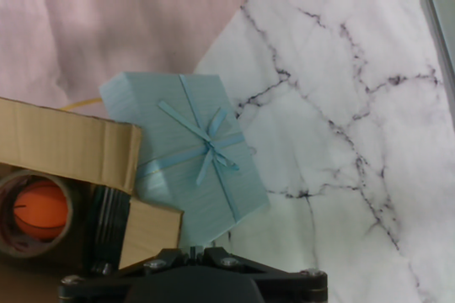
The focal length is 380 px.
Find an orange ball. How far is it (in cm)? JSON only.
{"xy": [40, 206], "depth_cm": 37.5}
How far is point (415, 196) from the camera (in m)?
0.421
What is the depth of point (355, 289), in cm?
41.6
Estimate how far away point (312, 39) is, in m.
0.435
